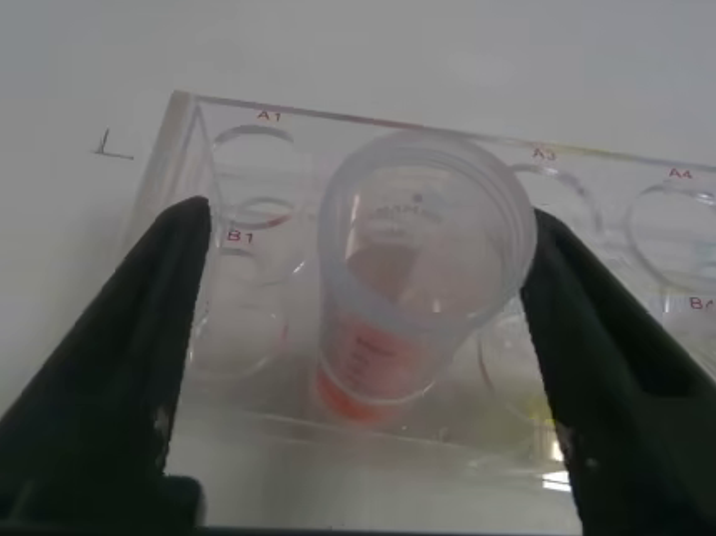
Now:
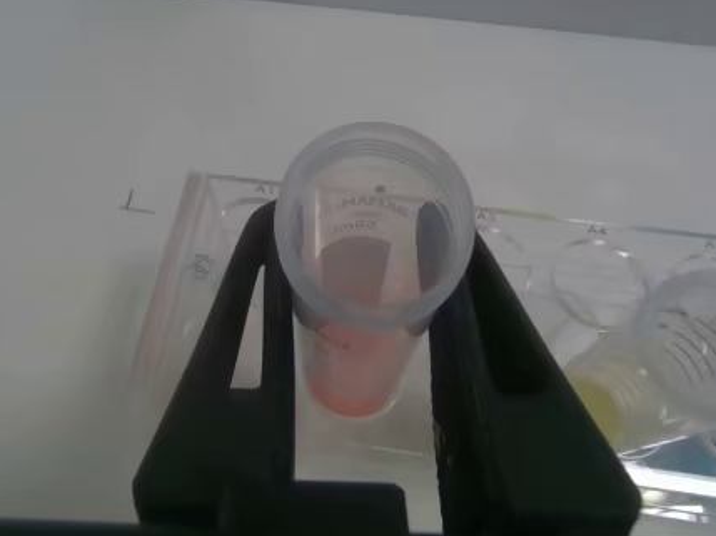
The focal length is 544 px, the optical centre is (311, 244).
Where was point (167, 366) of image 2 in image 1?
hidden
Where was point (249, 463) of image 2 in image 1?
on the gripper
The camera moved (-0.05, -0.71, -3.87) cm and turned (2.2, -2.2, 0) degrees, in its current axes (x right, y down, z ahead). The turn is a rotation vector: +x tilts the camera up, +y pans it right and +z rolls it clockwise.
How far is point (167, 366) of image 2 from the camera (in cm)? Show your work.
Same point in image 1: hidden, so can't triangulate
Depth ≈ 22.8 cm
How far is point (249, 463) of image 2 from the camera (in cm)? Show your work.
Same point in image 1: it moves with the camera, so can't triangulate
Depth ≈ 6.7 cm
